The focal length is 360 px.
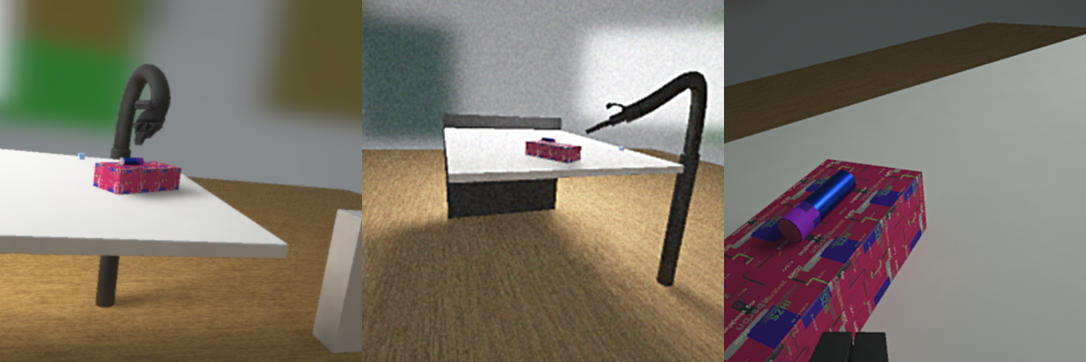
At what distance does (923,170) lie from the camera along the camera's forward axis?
0.448 metres

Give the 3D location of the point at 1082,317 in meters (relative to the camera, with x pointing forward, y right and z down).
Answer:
(0.251, 0.120, 0.092)

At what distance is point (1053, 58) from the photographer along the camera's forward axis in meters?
0.829

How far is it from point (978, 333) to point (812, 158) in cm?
34.9

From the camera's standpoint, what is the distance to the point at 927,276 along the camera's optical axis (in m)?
0.295

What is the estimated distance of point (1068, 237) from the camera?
32.0 centimetres

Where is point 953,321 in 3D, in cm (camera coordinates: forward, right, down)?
(25.6, 3.3, 9.9)

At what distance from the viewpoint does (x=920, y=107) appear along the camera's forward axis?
2.130 ft

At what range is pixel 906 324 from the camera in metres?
0.257

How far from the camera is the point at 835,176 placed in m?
0.280

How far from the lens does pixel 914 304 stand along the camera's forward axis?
272 millimetres

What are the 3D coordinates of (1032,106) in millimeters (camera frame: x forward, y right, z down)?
(595, 203, -119)

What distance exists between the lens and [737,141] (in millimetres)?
600
